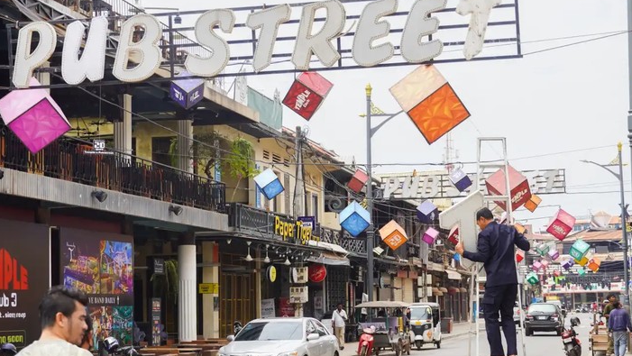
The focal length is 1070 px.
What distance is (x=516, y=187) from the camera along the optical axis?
36.8 metres

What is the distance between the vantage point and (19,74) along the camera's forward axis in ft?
57.6

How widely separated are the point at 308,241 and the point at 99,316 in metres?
15.0

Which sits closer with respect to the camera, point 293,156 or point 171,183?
point 171,183

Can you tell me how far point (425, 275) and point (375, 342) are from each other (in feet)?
126

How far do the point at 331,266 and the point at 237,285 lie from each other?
11.4m

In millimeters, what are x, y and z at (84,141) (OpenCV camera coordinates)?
(-5454, -849, 25143)

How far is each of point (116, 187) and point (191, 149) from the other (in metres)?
6.84

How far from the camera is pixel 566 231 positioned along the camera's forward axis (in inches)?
1791

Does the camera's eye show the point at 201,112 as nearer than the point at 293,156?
Yes

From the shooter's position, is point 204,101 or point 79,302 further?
point 204,101

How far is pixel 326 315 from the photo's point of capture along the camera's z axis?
4508 cm

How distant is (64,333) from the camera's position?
18.0ft

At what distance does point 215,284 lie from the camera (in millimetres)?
35177

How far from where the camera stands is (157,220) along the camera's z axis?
27.7 m

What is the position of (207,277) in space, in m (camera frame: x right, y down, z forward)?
(-3.62, 3.31, 35.65)

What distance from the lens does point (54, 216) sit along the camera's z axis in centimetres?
2450

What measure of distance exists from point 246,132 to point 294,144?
444 centimetres

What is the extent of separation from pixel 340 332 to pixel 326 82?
2145 cm

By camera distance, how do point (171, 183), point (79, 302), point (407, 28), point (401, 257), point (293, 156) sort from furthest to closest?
point (401, 257) → point (293, 156) → point (171, 183) → point (407, 28) → point (79, 302)

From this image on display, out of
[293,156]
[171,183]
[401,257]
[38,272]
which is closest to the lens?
[38,272]

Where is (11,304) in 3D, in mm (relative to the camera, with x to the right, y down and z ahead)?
(-6235, 2583, 21860)

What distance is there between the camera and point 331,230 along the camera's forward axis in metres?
45.8
